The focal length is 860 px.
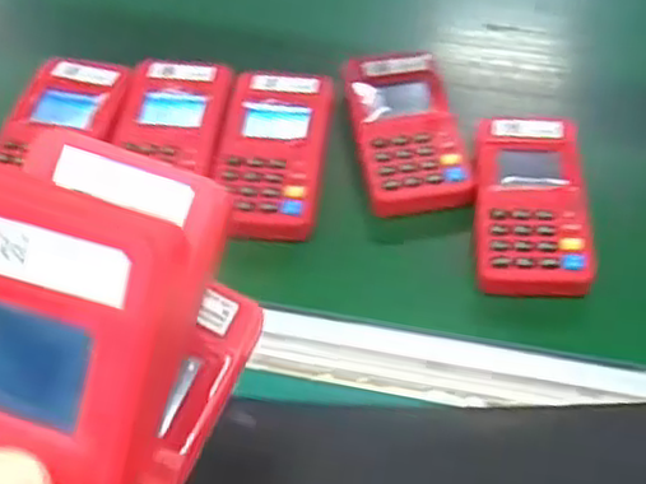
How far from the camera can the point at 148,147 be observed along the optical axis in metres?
0.52

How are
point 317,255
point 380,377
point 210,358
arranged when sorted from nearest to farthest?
point 210,358
point 380,377
point 317,255

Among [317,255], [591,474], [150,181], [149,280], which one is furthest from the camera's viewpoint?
[317,255]

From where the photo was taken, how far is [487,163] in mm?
497

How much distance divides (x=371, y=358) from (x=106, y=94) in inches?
9.63

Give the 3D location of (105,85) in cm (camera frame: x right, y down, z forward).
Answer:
(-13.4, -9.6, 54.9)

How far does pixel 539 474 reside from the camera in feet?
1.22

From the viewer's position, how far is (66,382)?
0.694ft

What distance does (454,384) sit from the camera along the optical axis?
0.43m

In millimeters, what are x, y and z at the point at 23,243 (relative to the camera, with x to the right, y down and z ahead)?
(-69, 1, 205)

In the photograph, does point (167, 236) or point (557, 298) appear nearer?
point (167, 236)

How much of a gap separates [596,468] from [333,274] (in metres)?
0.18

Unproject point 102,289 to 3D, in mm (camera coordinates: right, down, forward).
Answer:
(-51, 11, 203)

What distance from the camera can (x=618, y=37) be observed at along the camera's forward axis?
254.9 centimetres

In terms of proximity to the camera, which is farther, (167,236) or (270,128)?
(270,128)

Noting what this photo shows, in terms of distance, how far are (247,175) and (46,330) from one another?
29.7 centimetres

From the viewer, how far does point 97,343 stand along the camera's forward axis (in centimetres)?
20.7

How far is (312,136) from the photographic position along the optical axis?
522mm

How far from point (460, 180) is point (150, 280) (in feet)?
1.04

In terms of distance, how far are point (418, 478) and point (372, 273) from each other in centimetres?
13.7

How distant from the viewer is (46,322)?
208mm

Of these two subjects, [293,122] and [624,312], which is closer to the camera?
[624,312]

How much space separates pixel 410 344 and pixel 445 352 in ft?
0.06
